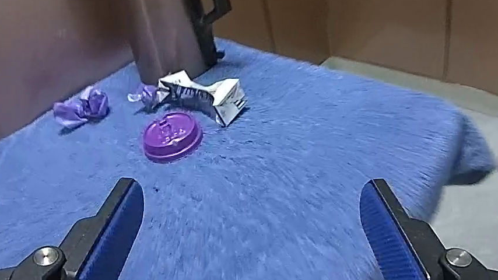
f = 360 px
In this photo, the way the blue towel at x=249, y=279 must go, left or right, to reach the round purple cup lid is left.
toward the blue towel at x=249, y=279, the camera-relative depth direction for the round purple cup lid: closer
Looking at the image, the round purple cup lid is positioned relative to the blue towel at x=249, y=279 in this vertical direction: up.
